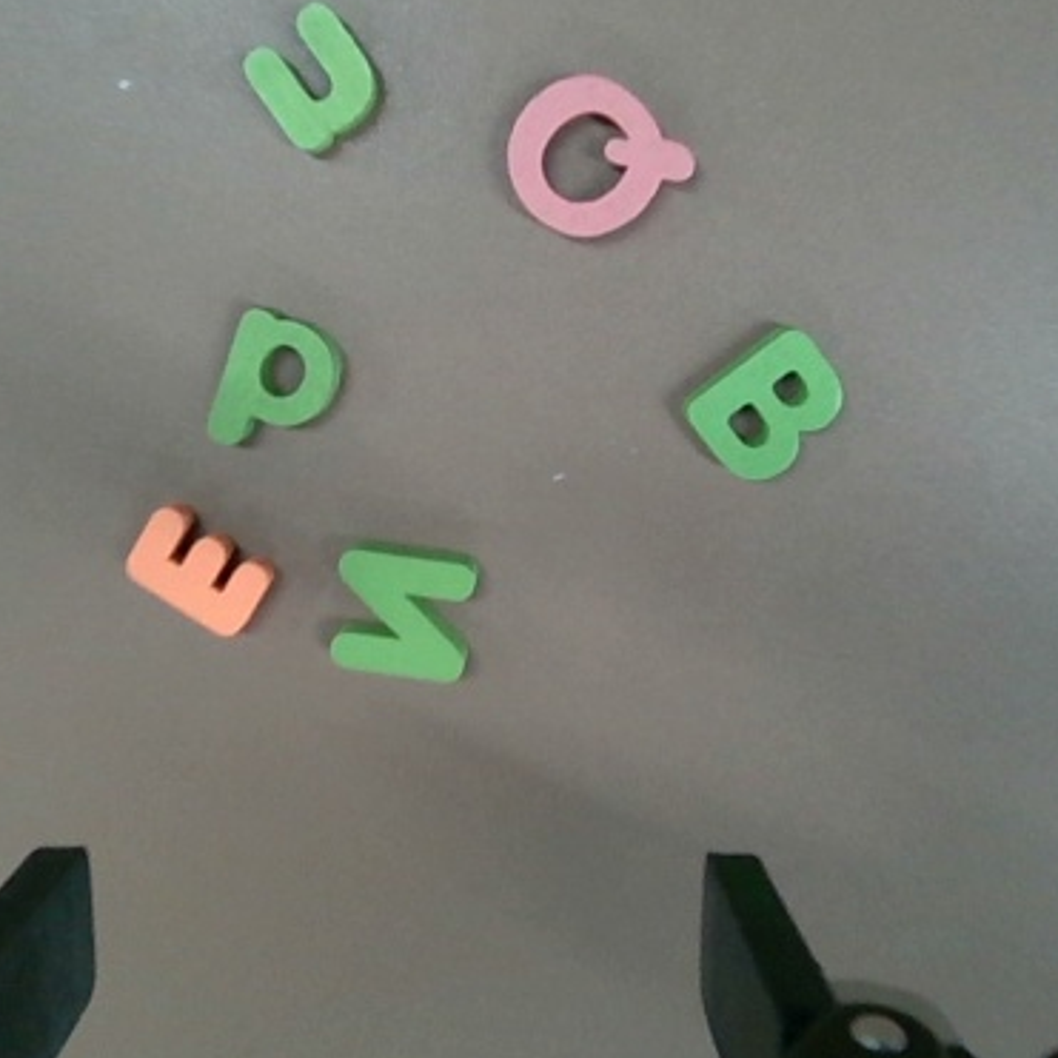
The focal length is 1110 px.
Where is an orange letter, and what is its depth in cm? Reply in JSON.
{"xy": [186, 577], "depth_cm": 26.1}
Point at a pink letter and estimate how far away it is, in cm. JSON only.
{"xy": [648, 161], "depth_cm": 23.1}
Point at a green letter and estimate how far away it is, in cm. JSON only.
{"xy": [788, 392], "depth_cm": 24.6}
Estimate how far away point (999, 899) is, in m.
0.272
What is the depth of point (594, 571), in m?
0.261
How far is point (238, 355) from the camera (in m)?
0.249
